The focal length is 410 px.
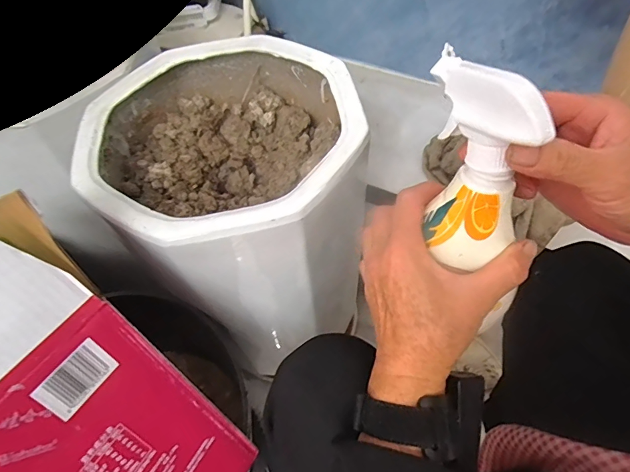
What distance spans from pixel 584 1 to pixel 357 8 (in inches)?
13.98

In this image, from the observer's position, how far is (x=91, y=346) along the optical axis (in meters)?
0.279

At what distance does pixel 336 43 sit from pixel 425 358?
0.716 metres

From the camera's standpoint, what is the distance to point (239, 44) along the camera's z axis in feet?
1.595

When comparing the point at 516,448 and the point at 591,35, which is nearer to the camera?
the point at 516,448

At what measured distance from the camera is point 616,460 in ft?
1.067

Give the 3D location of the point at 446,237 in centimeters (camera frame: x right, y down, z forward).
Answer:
(8.8, 0.1, 27.1)

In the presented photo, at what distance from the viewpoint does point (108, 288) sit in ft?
2.160

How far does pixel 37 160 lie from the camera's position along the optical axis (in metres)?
0.473

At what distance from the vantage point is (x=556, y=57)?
62.9 centimetres

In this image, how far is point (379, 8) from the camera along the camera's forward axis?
71.8 centimetres

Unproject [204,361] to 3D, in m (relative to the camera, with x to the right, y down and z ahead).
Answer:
(-0.158, 0.180, 0.583)

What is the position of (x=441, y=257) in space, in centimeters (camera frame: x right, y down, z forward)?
(8.7, 1.5, 28.0)

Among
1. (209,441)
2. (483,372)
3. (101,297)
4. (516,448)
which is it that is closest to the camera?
(101,297)

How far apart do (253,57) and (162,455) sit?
0.449m

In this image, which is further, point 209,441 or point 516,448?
point 516,448

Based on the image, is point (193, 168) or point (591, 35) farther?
point (591, 35)

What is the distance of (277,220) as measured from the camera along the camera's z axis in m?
0.338

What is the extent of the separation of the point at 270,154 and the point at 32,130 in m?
0.259

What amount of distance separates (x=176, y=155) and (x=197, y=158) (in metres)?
0.025

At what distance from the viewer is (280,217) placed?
0.338 meters

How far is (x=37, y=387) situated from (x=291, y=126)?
37.0 cm

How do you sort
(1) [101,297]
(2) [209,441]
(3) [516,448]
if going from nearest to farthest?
1. (1) [101,297]
2. (2) [209,441]
3. (3) [516,448]
